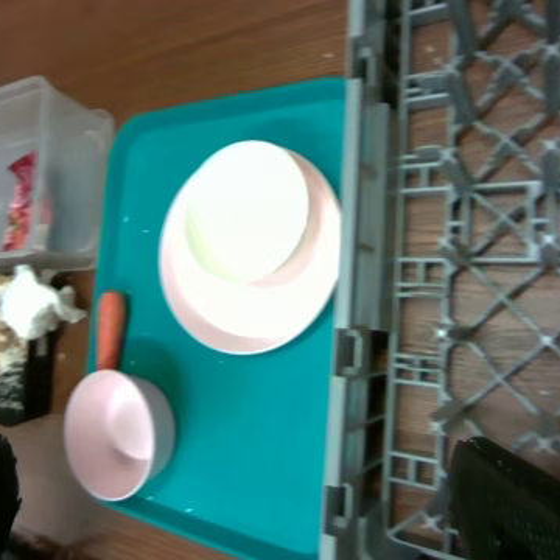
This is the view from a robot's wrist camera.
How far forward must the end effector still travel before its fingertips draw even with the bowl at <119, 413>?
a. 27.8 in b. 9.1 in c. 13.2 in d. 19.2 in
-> c
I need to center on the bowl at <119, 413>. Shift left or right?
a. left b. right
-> a
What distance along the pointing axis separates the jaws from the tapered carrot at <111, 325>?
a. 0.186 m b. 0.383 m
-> b
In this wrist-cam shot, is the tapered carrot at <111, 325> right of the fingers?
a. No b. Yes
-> a
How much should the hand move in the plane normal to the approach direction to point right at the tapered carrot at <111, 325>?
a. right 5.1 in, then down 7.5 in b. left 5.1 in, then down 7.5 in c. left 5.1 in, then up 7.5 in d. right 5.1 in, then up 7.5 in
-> b
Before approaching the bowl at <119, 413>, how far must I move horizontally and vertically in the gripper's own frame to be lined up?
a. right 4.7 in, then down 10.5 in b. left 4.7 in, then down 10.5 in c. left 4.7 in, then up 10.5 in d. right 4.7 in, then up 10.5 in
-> b
